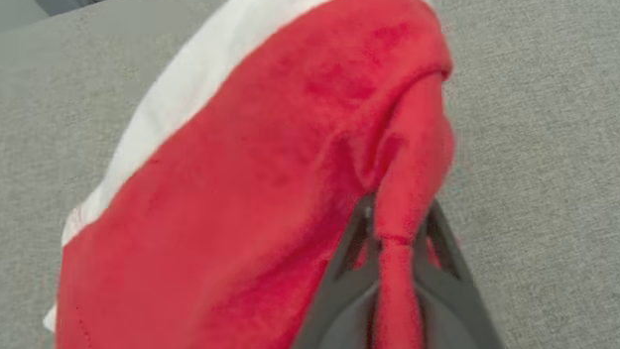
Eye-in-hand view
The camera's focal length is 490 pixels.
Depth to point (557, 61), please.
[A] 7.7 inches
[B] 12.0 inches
[A] 7.7 inches
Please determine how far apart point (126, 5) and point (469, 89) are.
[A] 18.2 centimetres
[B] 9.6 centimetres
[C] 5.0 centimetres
[A] 18.2 centimetres
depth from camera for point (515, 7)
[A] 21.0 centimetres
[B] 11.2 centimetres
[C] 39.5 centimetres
[A] 21.0 centimetres
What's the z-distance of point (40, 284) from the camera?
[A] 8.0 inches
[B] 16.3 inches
[A] 8.0 inches
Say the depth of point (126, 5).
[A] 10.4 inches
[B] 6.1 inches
[A] 10.4 inches
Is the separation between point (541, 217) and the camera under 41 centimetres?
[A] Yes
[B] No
[A] Yes
